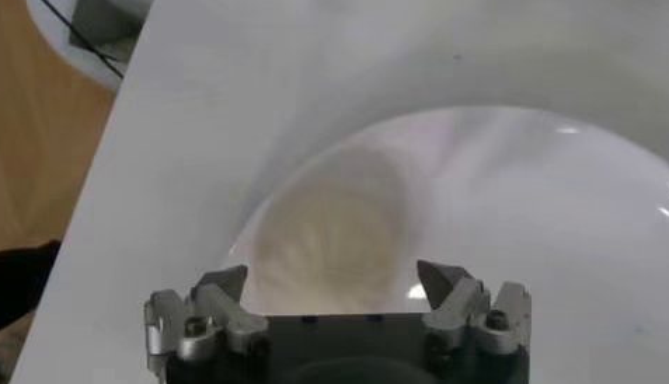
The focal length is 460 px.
Given the surface at (443, 60) and the surface at (38, 103), return the one closer to the camera. Answer in JSON. -> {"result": "surface at (443, 60)"}
Distance of the surface at (622, 181) from the lens in cm? Answer in JSON. -> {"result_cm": 24.8}
Ranking the surface at (572, 182) and the surface at (51, 222) by distance from the camera, which comes out farther? Answer in JSON. -> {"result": "surface at (51, 222)"}
Is the gap between the camera and the surface at (69, 273) smaller than 10 cm? Answer in JSON. -> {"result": false}
the depth at the surface at (344, 38) in cm? Answer in JSON. -> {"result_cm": 28.7}
